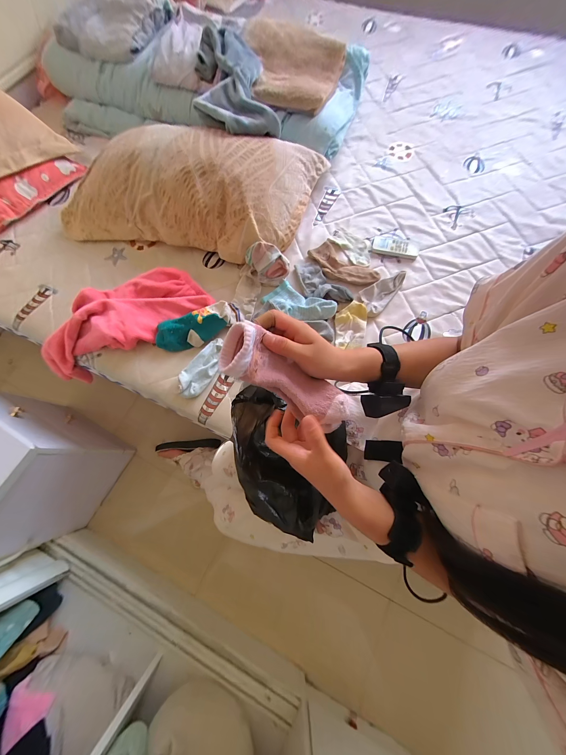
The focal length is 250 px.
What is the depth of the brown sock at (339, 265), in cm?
69.2
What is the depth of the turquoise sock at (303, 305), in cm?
64.8
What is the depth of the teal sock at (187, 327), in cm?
63.2
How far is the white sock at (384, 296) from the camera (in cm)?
67.0
